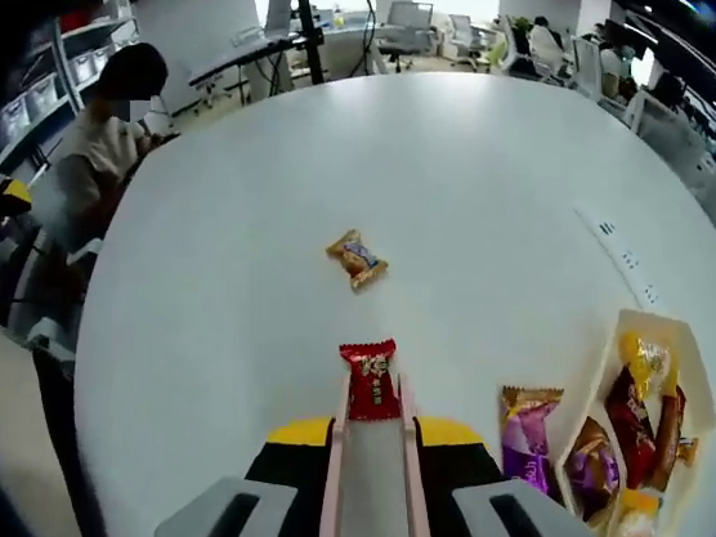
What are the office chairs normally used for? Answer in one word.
Sitting

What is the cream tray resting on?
The cream tray is resting on the white table.

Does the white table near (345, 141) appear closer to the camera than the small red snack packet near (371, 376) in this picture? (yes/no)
no

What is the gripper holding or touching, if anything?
The gripper has a small red packet between its fingertips.

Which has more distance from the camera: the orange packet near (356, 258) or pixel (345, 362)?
the orange packet near (356, 258)

